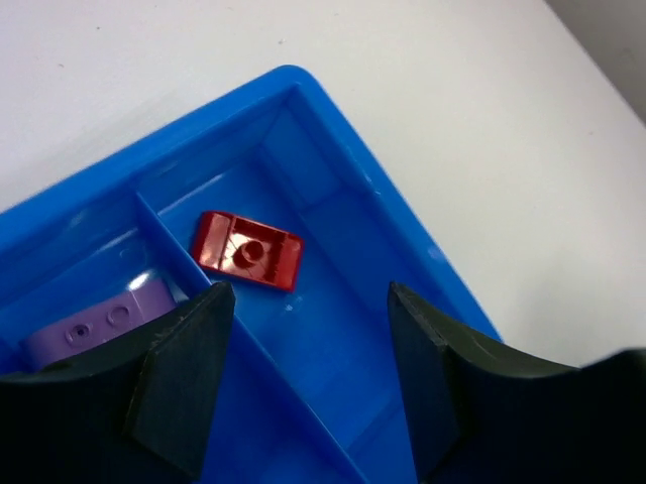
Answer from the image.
What's the depth of the spot at (6, 293) in this frame? Reply in plain English.
The depth is 16.4 centimeters.
What's the depth of the spot at (258, 160) in this frame? Reply in plain English.
The depth is 24.1 centimeters.
What's the depth of the spot at (154, 63) in this frame? Reply in plain English.
The depth is 23.6 centimeters.
What's the depth of the spot at (465, 247) in this frame? Reply in plain English.
The depth is 30.7 centimeters.
What's the depth of the spot at (578, 61) in this frame? Reply in plain English.
The depth is 41.4 centimeters.
What's the depth of the spot at (393, 306) in this frame? Reply in plain English.
The depth is 14.0 centimeters.
how far is the spot at (465, 247) from the spot at (481, 336) in real life
Reply in plain English.
22.8 centimeters
